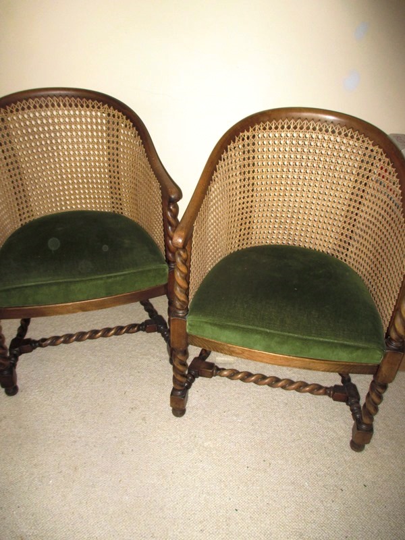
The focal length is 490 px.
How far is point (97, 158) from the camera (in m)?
1.708
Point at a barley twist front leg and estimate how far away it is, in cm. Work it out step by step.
Position in the image: (179, 335)
Edges: (178, 415), (181, 249)
Apparent size = √((181 - 178)² + (415 - 249)²) = 166 px
Real size ≈ 46.3 cm
Depth = focal length · real size / apparent size = 490 · 46.3 / 166 = 136.7 cm
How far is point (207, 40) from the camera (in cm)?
160.0
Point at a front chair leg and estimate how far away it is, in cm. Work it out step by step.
Position in the image: (367, 416)
Edges: (355, 451), (379, 383)
Apparent size = √((379 - 355)² + (451 - 383)²) = 72 px
Real size ≈ 20.9 cm
Depth = focal length · real size / apparent size = 490 · 20.9 / 72 = 142.2 cm
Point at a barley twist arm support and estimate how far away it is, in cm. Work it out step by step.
Position in the image: (171, 230)
Edges: (170, 264), (173, 202)
Apparent size = √((173 - 170)² + (264 - 202)²) = 62 px
Real size ≈ 18.1 cm
Depth = focal length · real size / apparent size = 490 · 18.1 / 62 = 143.0 cm
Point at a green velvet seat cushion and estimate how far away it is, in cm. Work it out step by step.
Position in the image: (288, 306)
Edges: (198, 289), (380, 322)
Apparent size = √((380 - 198)² + (322 - 289)²) = 185 px
Real size ≈ 50.0 cm
Depth = focal length · real size / apparent size = 490 · 50.0 / 185 = 132.4 cm
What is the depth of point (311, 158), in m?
1.517
